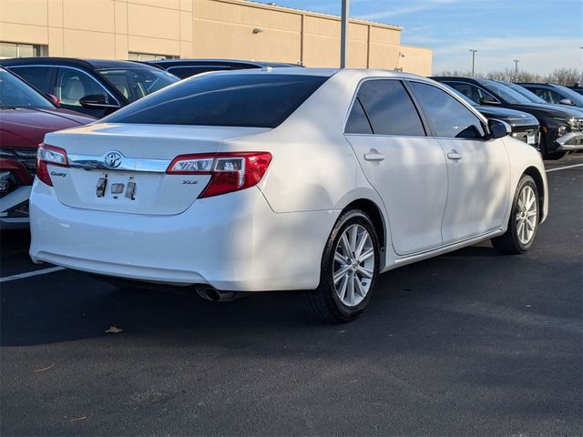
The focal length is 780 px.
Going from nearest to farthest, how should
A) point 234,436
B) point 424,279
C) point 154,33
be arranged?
point 234,436 → point 424,279 → point 154,33

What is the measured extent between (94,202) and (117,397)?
120 centimetres

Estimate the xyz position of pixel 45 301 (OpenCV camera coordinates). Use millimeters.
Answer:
(-1698, 574, 5402)

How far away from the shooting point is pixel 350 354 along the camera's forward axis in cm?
445

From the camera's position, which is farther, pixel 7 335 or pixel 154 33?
pixel 154 33

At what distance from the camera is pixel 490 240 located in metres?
7.64

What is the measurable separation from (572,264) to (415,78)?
2.24 metres

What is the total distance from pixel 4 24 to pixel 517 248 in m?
32.1

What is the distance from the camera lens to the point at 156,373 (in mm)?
4160

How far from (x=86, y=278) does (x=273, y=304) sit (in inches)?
62.8

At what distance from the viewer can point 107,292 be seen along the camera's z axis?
5664 millimetres

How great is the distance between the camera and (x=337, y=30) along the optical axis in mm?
55000

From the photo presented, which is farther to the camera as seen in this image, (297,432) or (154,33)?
(154,33)

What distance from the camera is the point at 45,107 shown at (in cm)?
780

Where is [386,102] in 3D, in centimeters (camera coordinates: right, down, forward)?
(68, -83, 558)

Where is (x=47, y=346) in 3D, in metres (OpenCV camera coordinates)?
(-1.42, 0.74, 4.56)

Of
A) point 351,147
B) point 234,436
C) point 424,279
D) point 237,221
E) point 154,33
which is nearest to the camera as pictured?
point 234,436

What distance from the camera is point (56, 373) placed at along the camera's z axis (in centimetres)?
415

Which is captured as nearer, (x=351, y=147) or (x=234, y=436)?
(x=234, y=436)

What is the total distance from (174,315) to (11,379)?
4.33 ft

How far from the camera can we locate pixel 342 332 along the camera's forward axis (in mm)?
4820

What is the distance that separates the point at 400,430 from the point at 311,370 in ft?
2.64

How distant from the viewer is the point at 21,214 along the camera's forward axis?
6.12 meters
